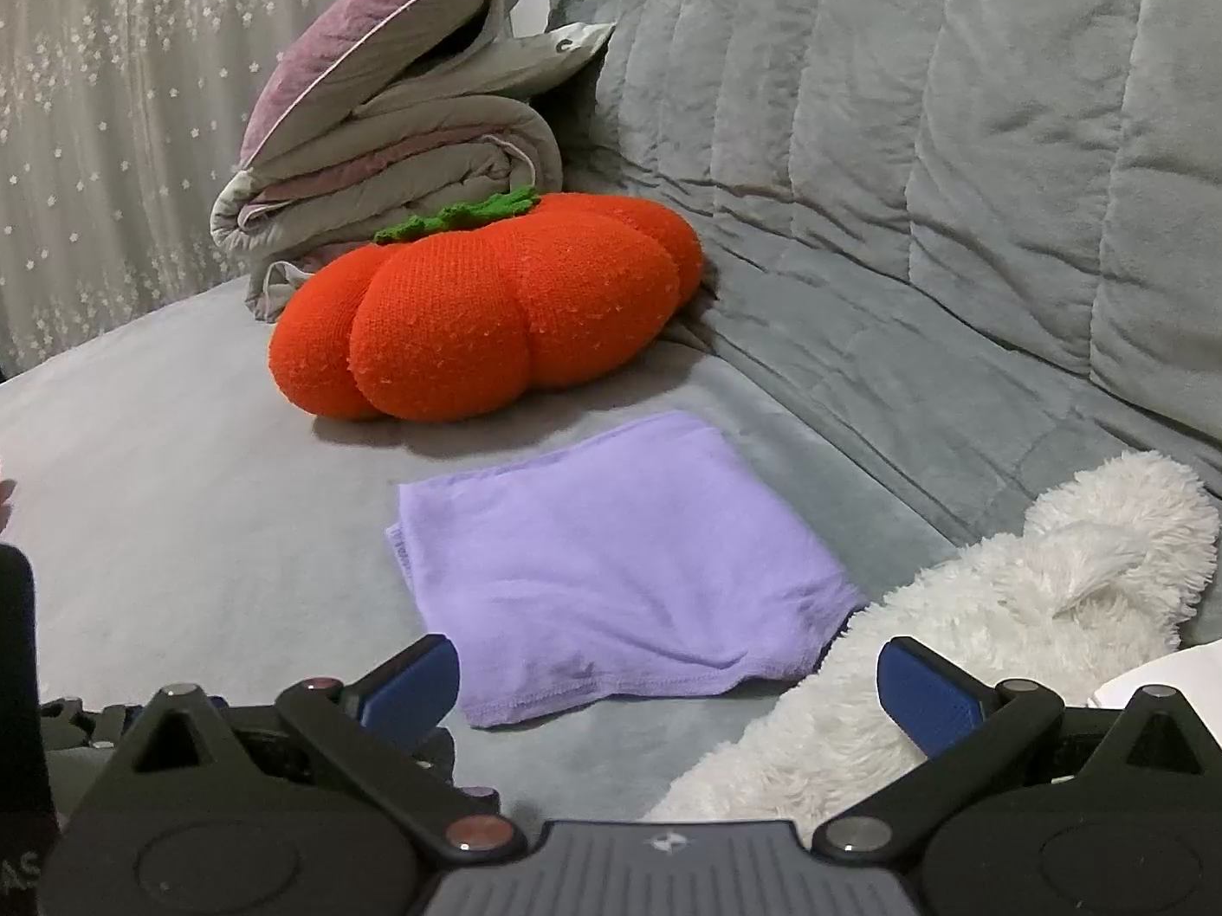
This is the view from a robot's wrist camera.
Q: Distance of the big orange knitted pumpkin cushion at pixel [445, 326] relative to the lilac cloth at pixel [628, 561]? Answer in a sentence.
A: The Euclidean distance from the lilac cloth at pixel [628, 561] to the big orange knitted pumpkin cushion at pixel [445, 326] measures 7.7 in.
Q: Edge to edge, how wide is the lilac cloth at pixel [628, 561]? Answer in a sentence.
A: Side to side, the width of the lilac cloth at pixel [628, 561] is about 7.0 in.
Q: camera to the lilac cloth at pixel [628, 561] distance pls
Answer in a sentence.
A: From the lens, the lilac cloth at pixel [628, 561] is about 11.8 in away.
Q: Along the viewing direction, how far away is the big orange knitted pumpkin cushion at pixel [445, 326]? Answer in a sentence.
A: By my estimate, the big orange knitted pumpkin cushion at pixel [445, 326] is 14.8 in from the camera.
